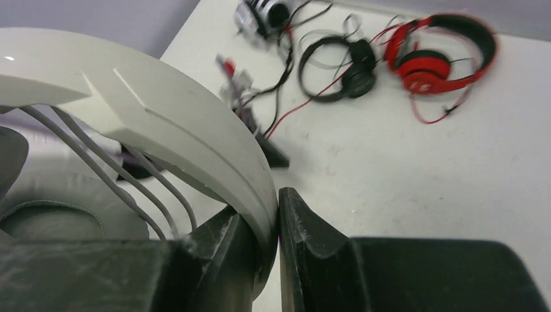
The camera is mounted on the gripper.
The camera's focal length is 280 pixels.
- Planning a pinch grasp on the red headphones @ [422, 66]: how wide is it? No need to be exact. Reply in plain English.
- roughly 8 inches
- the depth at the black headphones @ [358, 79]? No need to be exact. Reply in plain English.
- Maybe 21 inches.
